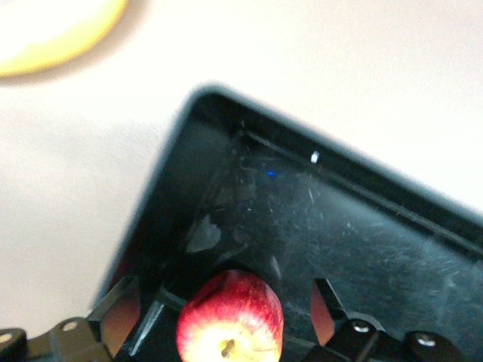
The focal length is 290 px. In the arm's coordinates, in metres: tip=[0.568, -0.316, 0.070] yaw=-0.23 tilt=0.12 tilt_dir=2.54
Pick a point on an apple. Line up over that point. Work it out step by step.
Apple: at (230, 328)
Where the gripper would land: (236, 270)
Offset right in the image ≈ 0.000 m
Offset up in the image ≈ -0.024 m
Image right, in the arm's axes = (cos(yaw), sin(yaw)) = (cos(-0.23), sin(-0.23)) = (0.974, -0.228)
Image up, in the arm's axes = (-sin(yaw), cos(yaw)) = (0.228, 0.974)
Move = offset right · image right + offset up · image up = 0.000 · (0.974, -0.228) + (-0.024) · (0.228, 0.974) = (-0.005, -0.023) m
Target = tip + move = (0.568, -0.316) + (-0.005, -0.023) = (0.563, -0.339) m
Length of the move = √((-0.005)² + (-0.023)²) = 0.024 m
Lined up already (within 0.02 m)? 0.024 ≥ 0.02, so no
